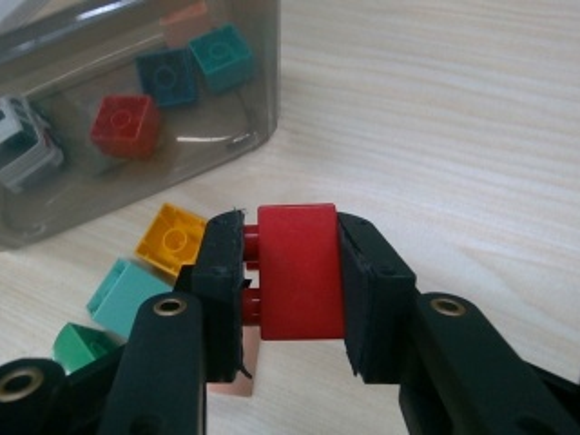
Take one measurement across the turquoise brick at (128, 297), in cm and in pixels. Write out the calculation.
Actual span: about 3.2 cm
Edge pixels: (107, 329), (146, 270)
Span in the image = sqrt((146 - 107)^2 + (329 - 270)^2) = 71 px
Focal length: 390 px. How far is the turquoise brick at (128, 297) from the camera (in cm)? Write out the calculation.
Distance from the camera = focal length * actual span / span in the image = 390 * 3.2 / 71 = 17.6 cm
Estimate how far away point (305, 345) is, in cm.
19.2
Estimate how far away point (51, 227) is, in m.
0.227
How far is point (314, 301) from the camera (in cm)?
9.3
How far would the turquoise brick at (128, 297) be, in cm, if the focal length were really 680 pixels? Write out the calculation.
Distance from the camera = focal length * actual span / span in the image = 680 * 3.2 / 71 = 30.6 cm
